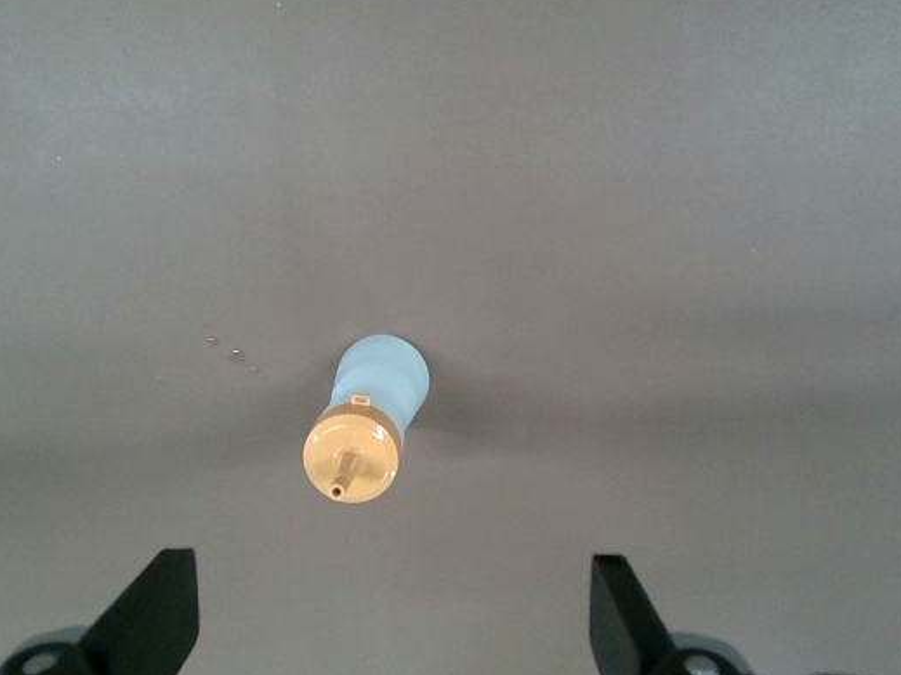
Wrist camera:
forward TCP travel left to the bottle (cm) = 19.9
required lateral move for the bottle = left
